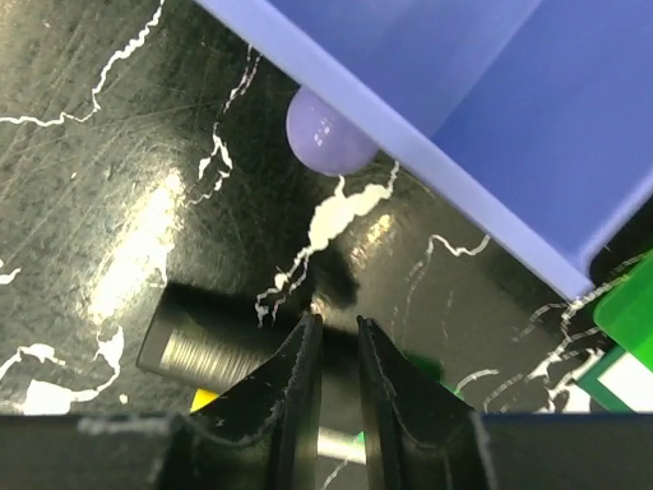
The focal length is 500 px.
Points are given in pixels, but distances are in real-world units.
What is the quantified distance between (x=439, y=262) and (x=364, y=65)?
0.065m

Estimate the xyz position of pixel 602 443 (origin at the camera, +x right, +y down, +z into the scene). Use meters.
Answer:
(0.018, 0.013, 0.032)

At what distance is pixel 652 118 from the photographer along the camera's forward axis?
0.079 metres

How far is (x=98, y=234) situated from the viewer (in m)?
0.139

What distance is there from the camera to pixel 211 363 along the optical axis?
0.467ft

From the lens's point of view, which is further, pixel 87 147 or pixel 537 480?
pixel 87 147

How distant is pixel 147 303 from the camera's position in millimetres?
149

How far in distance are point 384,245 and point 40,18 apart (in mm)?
105

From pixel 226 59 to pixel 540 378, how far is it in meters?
0.156

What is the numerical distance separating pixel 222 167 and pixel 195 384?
0.063 m

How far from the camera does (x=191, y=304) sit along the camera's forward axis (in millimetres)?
150

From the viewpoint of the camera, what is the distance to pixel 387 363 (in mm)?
104

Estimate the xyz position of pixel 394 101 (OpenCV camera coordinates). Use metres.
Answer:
(0.018, -0.038, 0.134)

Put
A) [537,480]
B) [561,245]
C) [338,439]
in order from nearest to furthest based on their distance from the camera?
[537,480]
[561,245]
[338,439]

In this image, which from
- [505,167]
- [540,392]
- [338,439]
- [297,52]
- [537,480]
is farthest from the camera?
[540,392]

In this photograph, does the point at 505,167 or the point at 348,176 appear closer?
the point at 505,167

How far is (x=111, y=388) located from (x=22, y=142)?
7.8cm

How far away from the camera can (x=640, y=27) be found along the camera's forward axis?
0.092m

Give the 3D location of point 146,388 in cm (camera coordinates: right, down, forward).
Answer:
(-5.8, 4.6, 16.0)

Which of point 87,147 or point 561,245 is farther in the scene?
point 87,147

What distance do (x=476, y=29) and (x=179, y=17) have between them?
0.075 metres

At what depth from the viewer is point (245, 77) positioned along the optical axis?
0.424 feet

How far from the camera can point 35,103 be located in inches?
4.90
